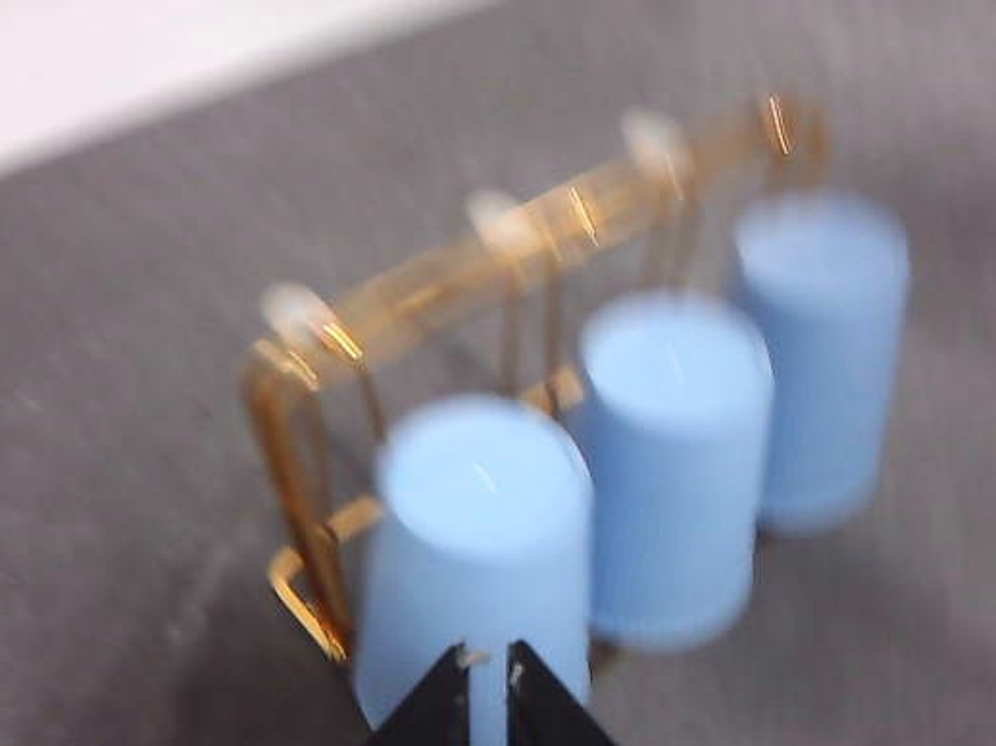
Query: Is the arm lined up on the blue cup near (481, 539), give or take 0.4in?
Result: Nope.
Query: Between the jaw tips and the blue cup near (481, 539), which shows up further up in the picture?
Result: The blue cup near (481, 539).
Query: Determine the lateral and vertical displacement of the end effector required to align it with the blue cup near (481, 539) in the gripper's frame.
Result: Left: 0.1in, then down: 1.0in.
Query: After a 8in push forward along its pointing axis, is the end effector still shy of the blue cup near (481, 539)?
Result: Nope.
